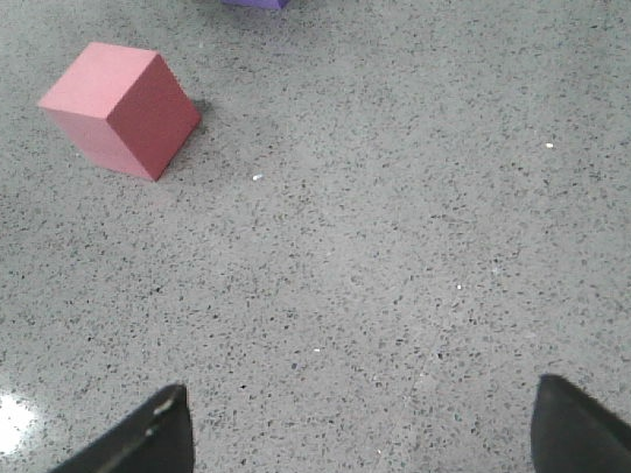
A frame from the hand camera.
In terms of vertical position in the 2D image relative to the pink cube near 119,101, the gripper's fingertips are further down.
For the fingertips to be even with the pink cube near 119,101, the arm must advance 260 mm.
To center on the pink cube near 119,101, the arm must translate left.
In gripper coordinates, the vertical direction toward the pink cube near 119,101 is up.
